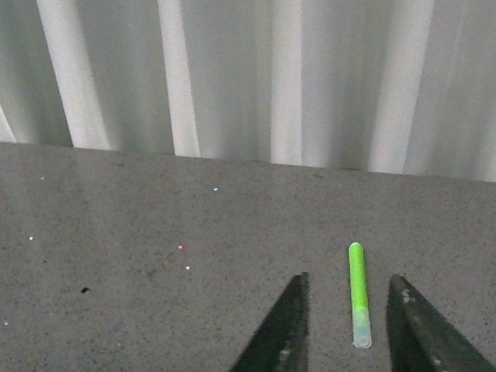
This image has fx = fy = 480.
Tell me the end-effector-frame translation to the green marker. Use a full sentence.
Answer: The move that takes the tool tip to the green marker, in its own frame, is 4.8 centimetres to the right, 24.7 centimetres down and 22.9 centimetres forward.
